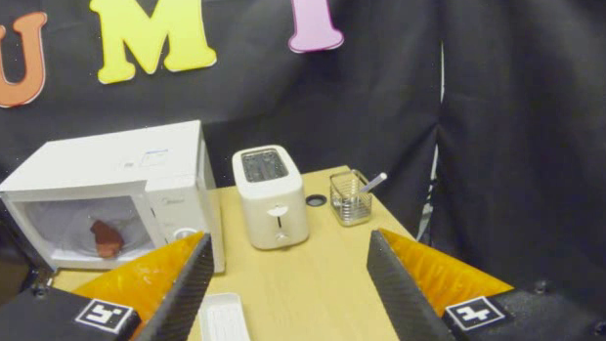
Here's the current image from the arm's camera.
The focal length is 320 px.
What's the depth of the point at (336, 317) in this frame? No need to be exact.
That's 0.47 meters.
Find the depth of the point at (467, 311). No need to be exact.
Looks like 0.08 meters.
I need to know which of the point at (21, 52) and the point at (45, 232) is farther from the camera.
the point at (21, 52)
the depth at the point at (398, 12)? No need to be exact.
Close to 0.85 meters.
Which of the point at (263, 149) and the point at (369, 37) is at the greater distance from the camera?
Looks like the point at (369, 37).
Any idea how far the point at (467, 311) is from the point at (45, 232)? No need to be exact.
Roughly 0.73 meters in a straight line.
